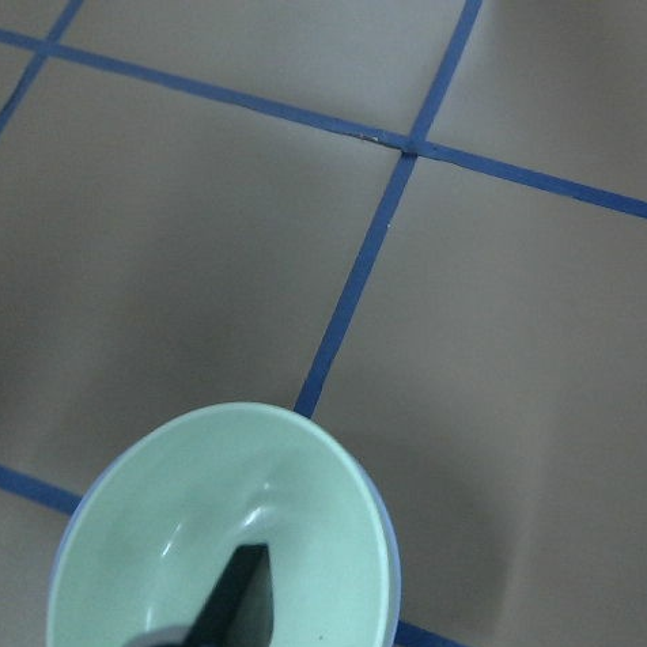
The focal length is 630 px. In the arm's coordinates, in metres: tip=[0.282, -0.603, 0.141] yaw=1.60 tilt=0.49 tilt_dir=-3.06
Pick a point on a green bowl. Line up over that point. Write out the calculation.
Green bowl: at (234, 475)
Going straight down, the gripper lands at: (449, 563)
Offset right in the image ~ -0.095 m
Offset up in the image ~ 0.038 m
Image right, in the arm's axes = (cos(yaw), sin(yaw)) = (cos(1.60), sin(1.60)) = (-0.029, 1.000)
Image up, in the arm's axes = (-sin(yaw), cos(yaw)) = (-1.000, -0.029)
Move = offset right * image right + offset up * image up = -0.095 * (-0.029, 1.000) + 0.038 * (-1.000, -0.029) = (-0.035, -0.096) m
Goal = tip + move = (0.282, -0.603) + (-0.035, -0.096) = (0.247, -0.699) m
Length of the move = sqrt((-0.035)**2 + (-0.096)**2) = 0.102 m
Already lined up (within 0.02 m)? 0.102 >= 0.02, so no
